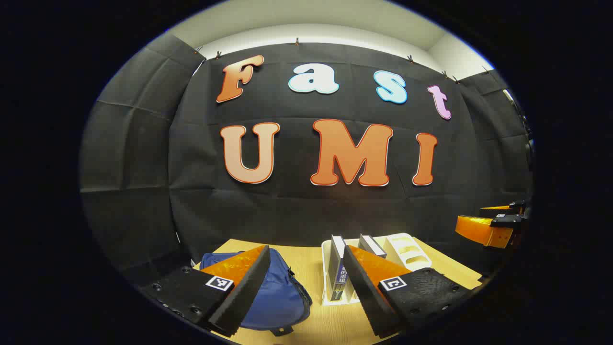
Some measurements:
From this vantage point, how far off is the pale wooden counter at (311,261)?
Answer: 616 mm
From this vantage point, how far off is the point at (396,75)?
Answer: 580 mm
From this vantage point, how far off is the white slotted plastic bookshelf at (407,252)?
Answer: 401 mm
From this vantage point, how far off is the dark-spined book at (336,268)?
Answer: 347 mm
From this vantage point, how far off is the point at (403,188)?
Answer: 637 mm
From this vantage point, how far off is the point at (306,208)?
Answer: 715 mm
